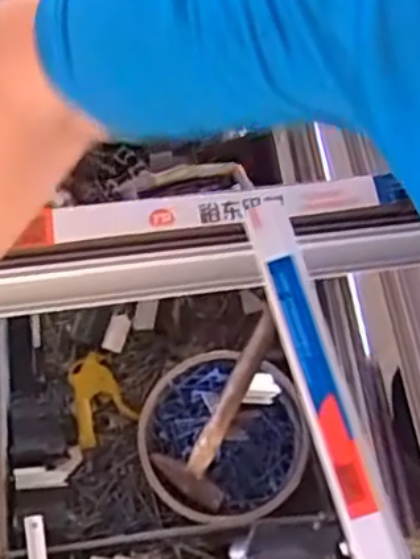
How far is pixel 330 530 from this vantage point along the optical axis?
2.790ft

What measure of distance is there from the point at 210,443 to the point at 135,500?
132mm

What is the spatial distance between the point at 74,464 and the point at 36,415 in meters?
0.08

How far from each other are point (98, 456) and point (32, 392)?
120mm

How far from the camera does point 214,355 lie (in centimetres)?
102.7

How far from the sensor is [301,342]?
464 mm

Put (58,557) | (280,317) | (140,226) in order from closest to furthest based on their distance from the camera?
1. (280,317)
2. (140,226)
3. (58,557)

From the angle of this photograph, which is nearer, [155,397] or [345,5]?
[345,5]

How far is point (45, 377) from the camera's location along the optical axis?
1051 mm

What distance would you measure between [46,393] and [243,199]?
0.57 meters

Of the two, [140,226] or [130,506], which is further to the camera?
[130,506]

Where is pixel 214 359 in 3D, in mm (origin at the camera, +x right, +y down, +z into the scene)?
(6, 102, 1006)

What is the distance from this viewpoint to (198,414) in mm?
987

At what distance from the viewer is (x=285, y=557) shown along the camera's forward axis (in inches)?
33.59

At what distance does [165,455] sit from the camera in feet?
3.17

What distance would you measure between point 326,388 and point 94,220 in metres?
0.19

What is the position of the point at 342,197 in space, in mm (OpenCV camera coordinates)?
(95, -59, 550)

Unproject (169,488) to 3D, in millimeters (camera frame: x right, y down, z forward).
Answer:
(-49, 255, 962)

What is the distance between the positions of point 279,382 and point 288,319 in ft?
1.66

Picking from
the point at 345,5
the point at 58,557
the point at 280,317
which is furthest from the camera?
the point at 58,557

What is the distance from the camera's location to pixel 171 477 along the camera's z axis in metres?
0.96

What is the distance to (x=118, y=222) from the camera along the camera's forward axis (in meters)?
0.53

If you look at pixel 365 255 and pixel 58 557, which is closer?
pixel 365 255
